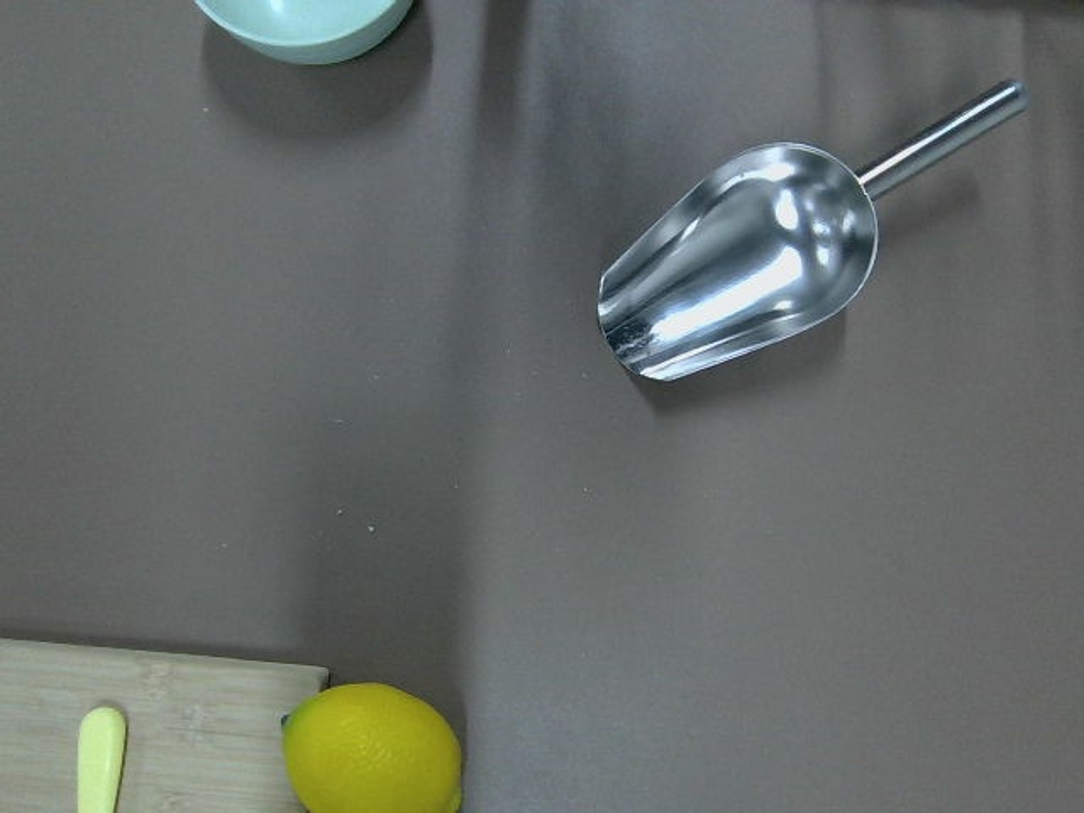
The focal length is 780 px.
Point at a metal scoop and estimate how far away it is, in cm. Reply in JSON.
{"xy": [766, 249], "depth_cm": 40.6}
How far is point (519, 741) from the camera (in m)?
0.408
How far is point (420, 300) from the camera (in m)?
0.437
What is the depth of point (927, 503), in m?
0.420
